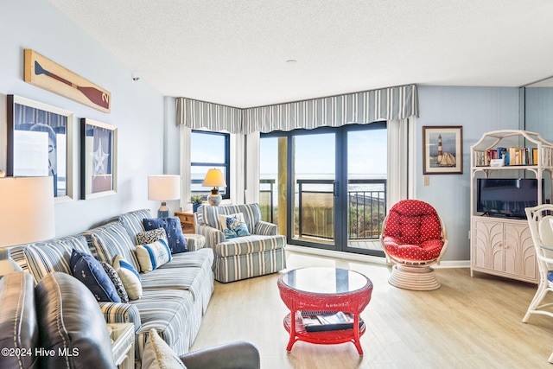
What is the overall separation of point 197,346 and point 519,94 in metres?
5.07

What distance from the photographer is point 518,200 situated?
153 inches

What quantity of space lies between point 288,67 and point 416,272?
2.72 metres

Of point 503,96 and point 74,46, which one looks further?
point 503,96

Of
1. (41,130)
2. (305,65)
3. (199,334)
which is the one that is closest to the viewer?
(41,130)

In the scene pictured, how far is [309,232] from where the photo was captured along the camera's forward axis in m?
5.65

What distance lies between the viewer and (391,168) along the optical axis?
4699 millimetres

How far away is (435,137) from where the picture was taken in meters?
4.57

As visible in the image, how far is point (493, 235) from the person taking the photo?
398 cm

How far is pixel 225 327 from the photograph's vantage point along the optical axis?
279 cm

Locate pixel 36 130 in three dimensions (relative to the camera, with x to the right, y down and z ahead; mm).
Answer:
(-1577, -352, 2191)

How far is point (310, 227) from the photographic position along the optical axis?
564cm

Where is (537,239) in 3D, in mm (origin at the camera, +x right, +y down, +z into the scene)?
(2188, 463, 2789)

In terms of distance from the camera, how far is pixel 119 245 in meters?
2.67

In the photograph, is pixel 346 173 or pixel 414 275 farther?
pixel 346 173

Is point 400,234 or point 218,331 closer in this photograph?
point 218,331

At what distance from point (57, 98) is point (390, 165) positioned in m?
3.95

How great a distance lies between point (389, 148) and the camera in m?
4.72

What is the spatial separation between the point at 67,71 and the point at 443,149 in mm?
4392

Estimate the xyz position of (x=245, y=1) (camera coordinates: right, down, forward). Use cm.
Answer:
(-21, -128, 232)

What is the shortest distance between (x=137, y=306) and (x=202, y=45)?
230cm

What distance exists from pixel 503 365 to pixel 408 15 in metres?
2.56

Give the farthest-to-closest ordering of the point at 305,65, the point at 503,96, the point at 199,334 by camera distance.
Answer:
the point at 503,96
the point at 305,65
the point at 199,334
